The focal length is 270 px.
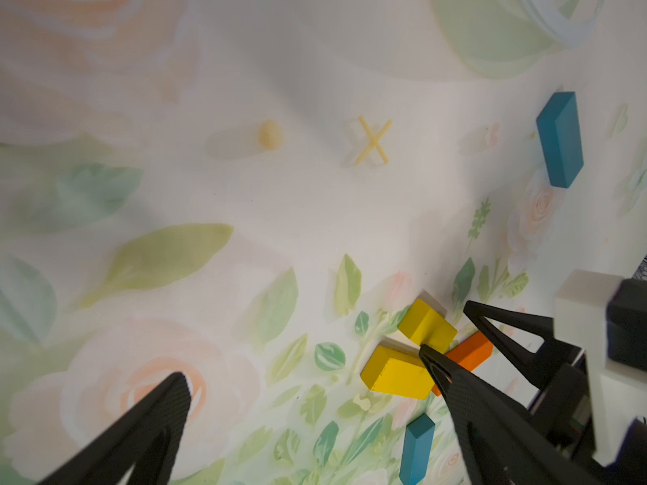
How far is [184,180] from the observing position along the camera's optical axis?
0.376ft

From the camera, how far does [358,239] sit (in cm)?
17.3

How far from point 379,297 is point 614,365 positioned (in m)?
0.126

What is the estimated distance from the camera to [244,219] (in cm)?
13.3

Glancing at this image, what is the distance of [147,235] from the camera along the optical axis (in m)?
0.115

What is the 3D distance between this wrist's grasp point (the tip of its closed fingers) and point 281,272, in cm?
7.0

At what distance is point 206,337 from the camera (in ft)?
0.474

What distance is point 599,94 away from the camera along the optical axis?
270mm

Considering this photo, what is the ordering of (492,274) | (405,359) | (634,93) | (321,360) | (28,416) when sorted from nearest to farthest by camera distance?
(28,416)
(321,360)
(405,359)
(492,274)
(634,93)

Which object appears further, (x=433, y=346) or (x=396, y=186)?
(x=433, y=346)

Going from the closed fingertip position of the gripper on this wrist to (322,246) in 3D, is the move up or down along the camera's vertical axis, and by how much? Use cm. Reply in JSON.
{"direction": "up", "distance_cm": 4.6}

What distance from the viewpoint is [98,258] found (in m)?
0.110

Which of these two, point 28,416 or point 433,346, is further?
point 433,346

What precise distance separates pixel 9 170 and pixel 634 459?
0.319m

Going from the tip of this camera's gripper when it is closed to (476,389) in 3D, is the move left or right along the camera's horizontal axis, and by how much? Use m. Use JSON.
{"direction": "right", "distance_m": 0.049}

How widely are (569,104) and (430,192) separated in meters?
0.154

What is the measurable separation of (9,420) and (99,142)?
11.6cm

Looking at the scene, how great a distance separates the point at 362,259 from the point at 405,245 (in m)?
0.038

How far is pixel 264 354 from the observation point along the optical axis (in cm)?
16.8

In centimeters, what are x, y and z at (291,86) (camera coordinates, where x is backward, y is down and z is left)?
(-12.3, -6.7, 1.5)

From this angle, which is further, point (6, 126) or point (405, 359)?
point (405, 359)

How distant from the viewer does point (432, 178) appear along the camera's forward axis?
189 millimetres

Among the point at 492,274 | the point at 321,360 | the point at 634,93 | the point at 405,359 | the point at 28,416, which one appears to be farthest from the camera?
the point at 634,93

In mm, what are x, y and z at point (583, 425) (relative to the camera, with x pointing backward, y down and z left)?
(-170, 105, -160)

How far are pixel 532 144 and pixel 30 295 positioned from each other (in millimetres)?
340

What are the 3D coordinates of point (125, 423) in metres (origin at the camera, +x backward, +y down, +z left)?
(-0.072, 0.044, 0.052)

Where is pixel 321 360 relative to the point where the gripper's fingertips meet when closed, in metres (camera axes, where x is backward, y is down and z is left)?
(-0.098, 0.030, 0.002)
